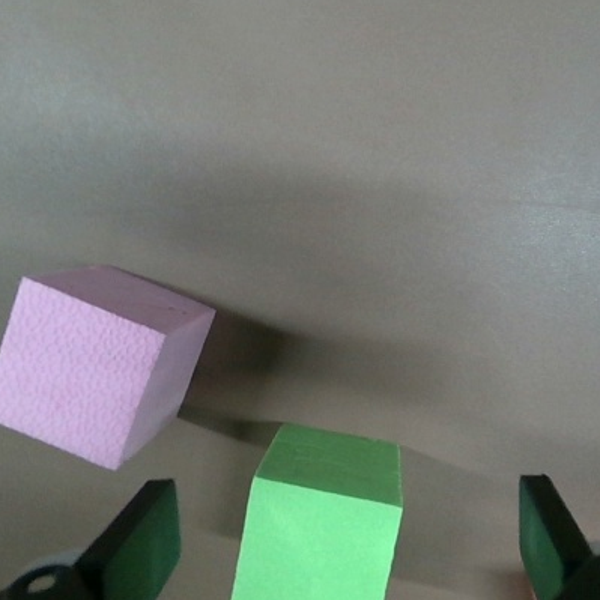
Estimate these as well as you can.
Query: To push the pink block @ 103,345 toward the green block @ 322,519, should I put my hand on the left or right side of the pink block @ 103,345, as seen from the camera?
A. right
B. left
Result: B. left
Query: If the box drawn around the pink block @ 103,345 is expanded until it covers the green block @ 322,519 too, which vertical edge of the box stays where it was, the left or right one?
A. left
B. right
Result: A. left
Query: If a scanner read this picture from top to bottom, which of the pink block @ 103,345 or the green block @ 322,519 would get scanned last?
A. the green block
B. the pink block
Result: A. the green block
